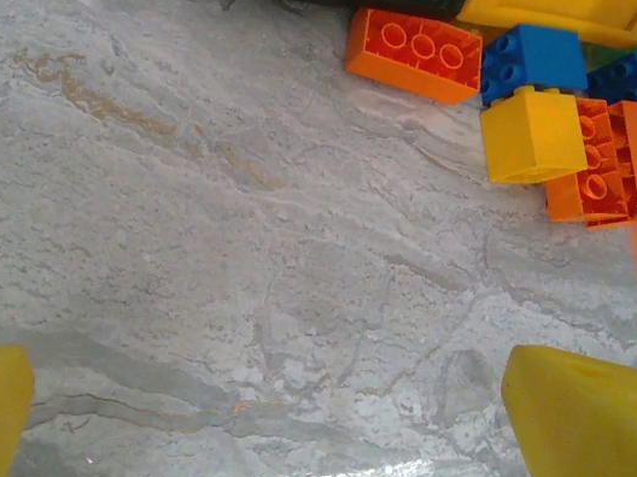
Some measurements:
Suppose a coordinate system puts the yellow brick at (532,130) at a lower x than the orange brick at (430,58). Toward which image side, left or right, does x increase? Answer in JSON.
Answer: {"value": "left"}
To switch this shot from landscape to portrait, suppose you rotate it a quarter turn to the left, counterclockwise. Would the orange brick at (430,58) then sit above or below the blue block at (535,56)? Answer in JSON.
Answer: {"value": "below"}
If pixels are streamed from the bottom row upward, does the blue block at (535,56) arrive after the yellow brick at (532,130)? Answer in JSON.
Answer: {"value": "yes"}
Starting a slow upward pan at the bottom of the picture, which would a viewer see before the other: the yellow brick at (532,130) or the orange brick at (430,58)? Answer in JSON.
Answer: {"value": "the yellow brick"}
